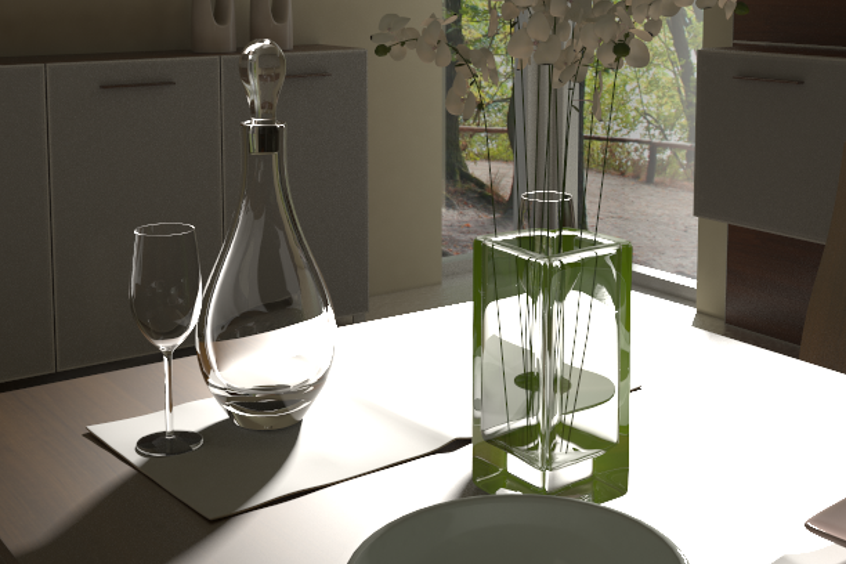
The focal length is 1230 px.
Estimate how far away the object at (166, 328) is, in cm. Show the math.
Edges: (166, 222), (165, 455)
Real size ~ 24.6 cm
Apparent size = sqrt((166 - 165)**2 + (455 - 222)**2) = 233 px
Distance = focal length * real size / apparent size = 1230 * 24.6 / 233 = 129.9 cm
